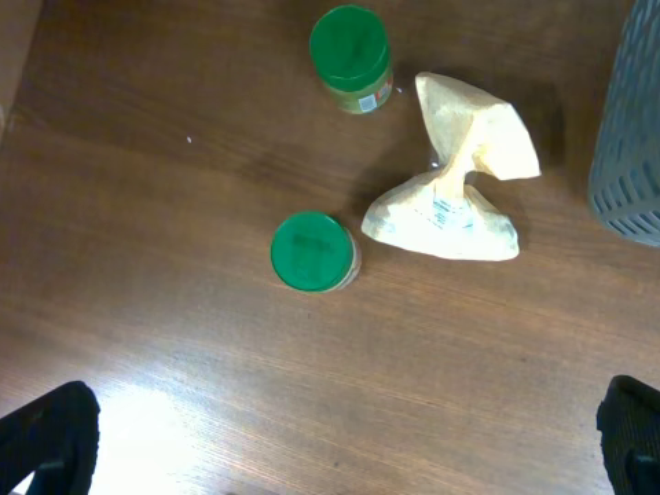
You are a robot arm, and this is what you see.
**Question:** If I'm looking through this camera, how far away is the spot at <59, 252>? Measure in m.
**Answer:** I'd say 0.514 metres.

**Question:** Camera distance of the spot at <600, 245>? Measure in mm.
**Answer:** Roughly 395 millimetres from the viewpoint.

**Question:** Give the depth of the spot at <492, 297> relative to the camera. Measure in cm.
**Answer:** Its depth is about 41.2 centimetres.

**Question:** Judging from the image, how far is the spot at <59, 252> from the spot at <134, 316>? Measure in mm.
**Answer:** ~114 millimetres

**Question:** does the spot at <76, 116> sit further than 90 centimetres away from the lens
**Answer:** No.

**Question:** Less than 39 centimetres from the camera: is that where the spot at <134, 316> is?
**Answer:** No.

